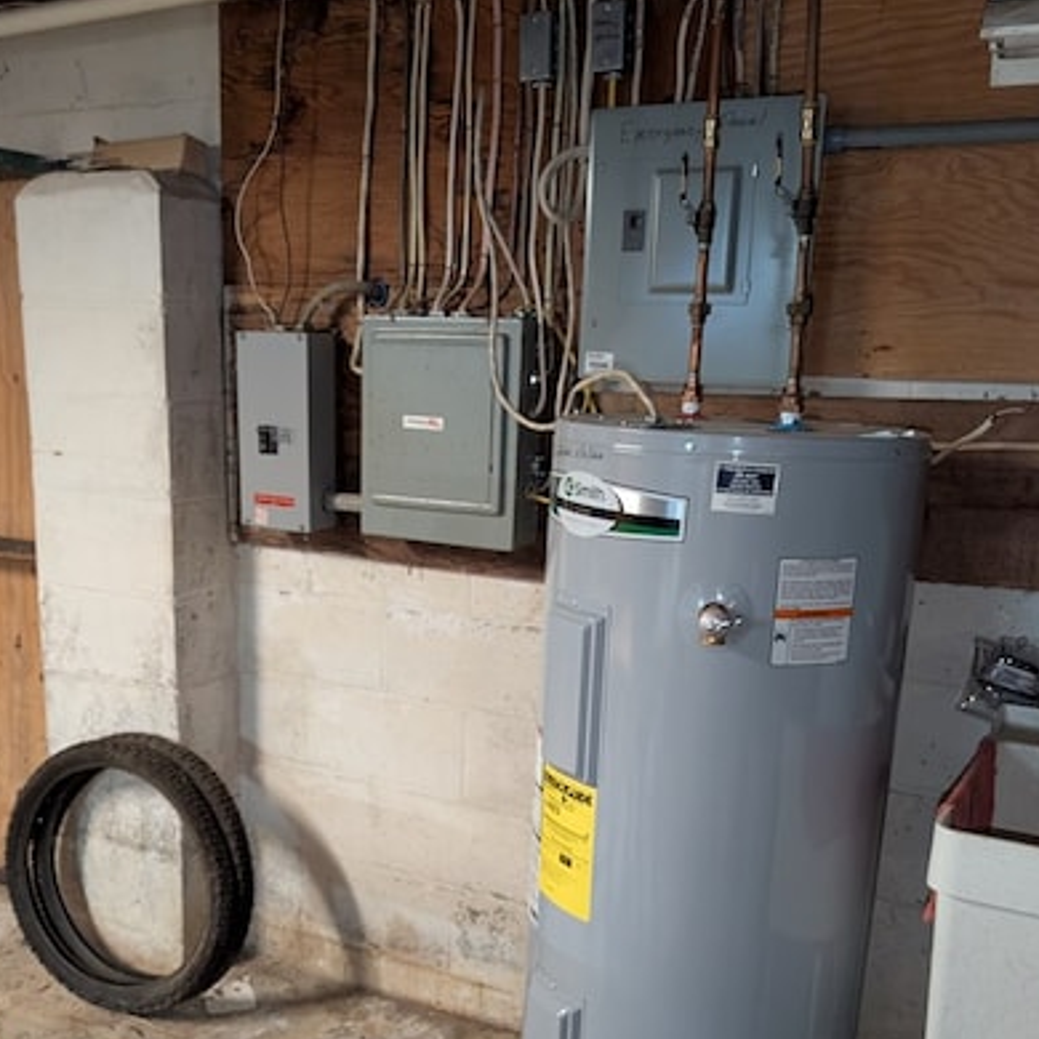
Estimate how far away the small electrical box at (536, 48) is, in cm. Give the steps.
Endpoints: (537, 10), (536, 85)
Actual span: about 13.3 cm
Apparent span = sqrt((537 - 536)^2 + (85 - 10)^2) = 75 px
Focal length: about 1180 px
Distance from the camera = focal length * actual span / apparent span = 1180 * 13.3 / 75 = 209.3 cm
